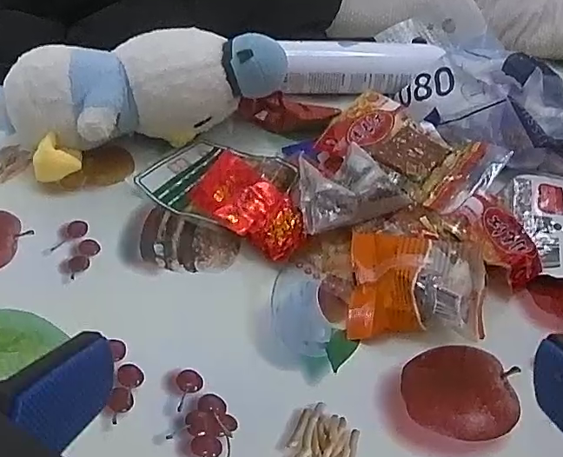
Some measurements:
Where in the image can you see any snack packets?
=> (397, 217)
distance camera the table at (171, 304)
Give it in meters.
=> About 0.483 m from the camera.
